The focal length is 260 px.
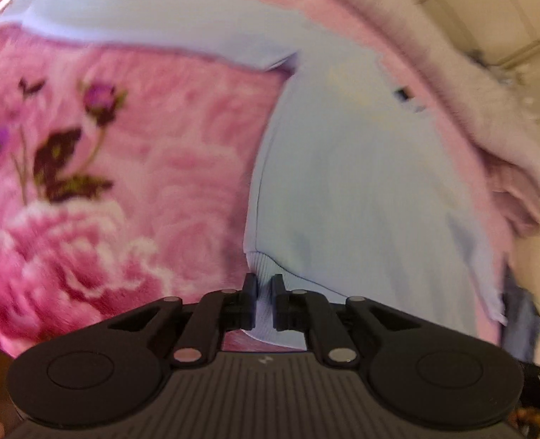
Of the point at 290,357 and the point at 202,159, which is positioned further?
the point at 202,159

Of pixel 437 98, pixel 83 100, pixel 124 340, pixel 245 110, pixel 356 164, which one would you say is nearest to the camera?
pixel 124 340

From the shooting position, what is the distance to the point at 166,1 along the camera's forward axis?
21.7 centimetres

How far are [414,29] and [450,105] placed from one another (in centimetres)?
28.6

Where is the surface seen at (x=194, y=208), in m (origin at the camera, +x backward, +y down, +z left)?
(-0.185, -0.008, 0.055)

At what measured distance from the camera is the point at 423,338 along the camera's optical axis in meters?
0.062

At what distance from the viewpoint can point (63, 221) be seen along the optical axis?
0.129m

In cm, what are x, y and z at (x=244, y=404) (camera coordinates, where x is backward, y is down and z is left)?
(-4.5, 3.9, 0.5)

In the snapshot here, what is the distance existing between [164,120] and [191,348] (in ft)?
0.591

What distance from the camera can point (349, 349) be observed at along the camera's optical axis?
0.063m

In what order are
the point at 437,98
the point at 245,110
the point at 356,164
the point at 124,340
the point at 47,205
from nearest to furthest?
the point at 124,340 → the point at 47,205 → the point at 245,110 → the point at 356,164 → the point at 437,98

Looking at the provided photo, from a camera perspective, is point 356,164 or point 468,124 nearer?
point 356,164

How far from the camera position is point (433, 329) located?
0.065 m

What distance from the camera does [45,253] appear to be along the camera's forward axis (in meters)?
0.118

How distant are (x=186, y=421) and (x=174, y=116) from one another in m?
0.207

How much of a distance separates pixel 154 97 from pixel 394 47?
671mm

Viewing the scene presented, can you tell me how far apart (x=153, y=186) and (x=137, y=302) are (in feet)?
0.261

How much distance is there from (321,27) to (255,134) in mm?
329

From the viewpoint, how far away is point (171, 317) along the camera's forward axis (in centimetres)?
8.2

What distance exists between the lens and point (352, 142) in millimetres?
295

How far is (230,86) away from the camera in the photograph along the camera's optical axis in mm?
235

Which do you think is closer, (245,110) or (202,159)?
(202,159)

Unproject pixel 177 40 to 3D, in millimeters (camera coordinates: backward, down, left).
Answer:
(-209, -179, 93)
